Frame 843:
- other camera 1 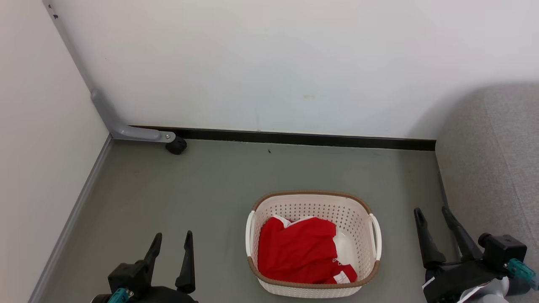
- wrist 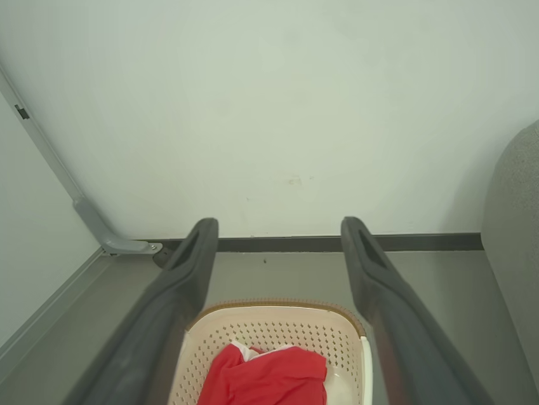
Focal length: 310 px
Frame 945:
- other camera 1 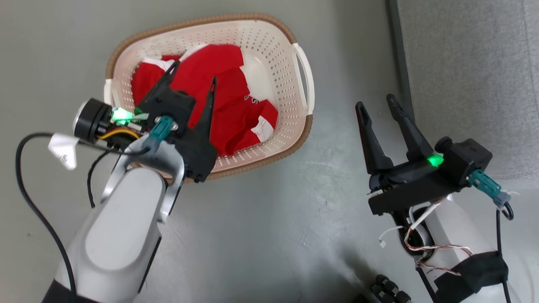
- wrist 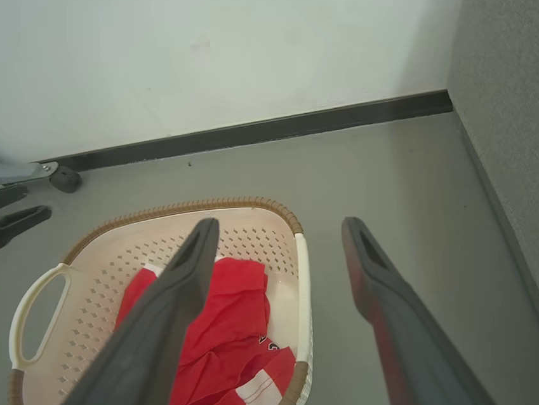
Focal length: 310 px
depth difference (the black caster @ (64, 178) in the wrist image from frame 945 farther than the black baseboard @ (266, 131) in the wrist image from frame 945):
0.092 m
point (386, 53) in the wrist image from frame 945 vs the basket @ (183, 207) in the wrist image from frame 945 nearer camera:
The basket @ (183, 207) in the wrist image from frame 945
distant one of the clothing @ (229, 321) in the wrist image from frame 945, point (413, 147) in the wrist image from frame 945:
Point (413, 147) in the wrist image from frame 945
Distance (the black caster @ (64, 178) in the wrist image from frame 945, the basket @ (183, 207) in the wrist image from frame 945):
0.484 m
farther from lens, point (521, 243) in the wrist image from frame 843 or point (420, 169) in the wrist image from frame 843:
Point (420, 169) in the wrist image from frame 843
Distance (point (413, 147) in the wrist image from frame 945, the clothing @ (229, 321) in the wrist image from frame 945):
0.399 m
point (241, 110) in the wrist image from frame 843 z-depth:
0.633 m
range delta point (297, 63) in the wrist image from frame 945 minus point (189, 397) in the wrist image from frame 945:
0.152 m
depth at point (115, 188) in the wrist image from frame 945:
0.689 m
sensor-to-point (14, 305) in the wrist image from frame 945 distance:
0.575 m
